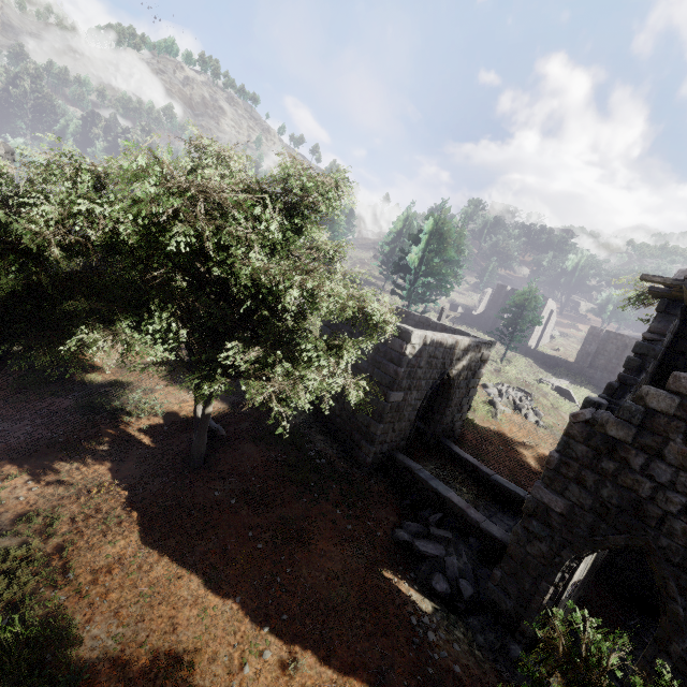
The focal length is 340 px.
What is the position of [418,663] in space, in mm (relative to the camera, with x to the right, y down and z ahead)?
(1453, 6242, 6691)

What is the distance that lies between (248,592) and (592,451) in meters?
7.72

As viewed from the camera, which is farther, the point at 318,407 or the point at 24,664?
the point at 318,407

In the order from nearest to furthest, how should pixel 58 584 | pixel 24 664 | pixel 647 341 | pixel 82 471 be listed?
pixel 24 664 < pixel 58 584 < pixel 82 471 < pixel 647 341

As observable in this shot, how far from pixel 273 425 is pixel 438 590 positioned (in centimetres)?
701

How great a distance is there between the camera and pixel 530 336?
39.6 m

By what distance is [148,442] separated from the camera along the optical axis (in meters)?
10.5

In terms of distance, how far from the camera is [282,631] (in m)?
6.61

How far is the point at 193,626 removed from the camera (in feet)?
20.4

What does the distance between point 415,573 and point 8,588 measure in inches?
340

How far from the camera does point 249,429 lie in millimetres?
11758

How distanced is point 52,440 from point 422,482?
1124cm

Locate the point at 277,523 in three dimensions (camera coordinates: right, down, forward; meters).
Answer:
(-1.66, 4.52, 8.64)

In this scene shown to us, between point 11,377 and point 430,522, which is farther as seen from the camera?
point 11,377

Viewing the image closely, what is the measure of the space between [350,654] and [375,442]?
5872 mm

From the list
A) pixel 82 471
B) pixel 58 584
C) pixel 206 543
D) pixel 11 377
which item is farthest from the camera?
pixel 11 377

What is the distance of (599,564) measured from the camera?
8234 millimetres

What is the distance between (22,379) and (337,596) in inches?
550

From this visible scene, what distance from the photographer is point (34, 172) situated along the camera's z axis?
8406 mm

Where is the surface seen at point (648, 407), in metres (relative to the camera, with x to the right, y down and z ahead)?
(5.85, 1.22, 6.58)

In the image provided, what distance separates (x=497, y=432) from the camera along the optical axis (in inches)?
725

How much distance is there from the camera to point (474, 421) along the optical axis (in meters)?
18.5

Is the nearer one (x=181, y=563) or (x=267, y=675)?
(x=267, y=675)
